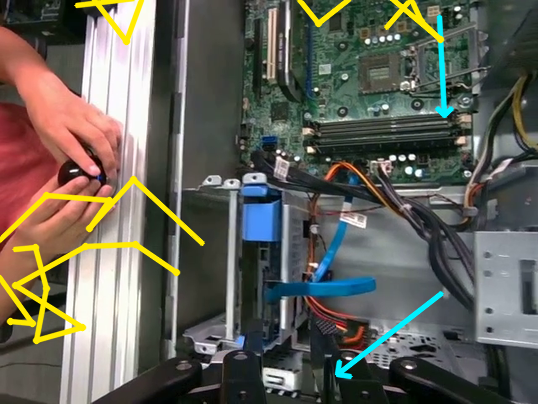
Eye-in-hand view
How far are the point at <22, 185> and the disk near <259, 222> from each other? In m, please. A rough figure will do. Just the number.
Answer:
0.62
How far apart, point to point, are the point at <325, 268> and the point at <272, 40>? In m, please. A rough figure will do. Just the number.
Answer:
0.27
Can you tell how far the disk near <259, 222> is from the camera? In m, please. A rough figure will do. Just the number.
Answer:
0.24
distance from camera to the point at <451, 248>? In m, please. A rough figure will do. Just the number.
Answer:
0.27
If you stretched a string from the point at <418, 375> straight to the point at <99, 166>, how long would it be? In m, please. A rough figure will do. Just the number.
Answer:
0.47
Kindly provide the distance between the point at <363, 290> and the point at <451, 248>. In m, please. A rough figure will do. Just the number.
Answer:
0.11
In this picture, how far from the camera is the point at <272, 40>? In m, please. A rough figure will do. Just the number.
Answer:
0.39
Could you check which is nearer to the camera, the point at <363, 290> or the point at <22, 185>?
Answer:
point at <363, 290>
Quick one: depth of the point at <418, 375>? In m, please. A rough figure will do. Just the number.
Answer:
0.11
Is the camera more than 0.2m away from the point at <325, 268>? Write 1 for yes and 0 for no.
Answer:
1
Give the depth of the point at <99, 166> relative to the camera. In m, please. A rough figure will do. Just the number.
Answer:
0.47
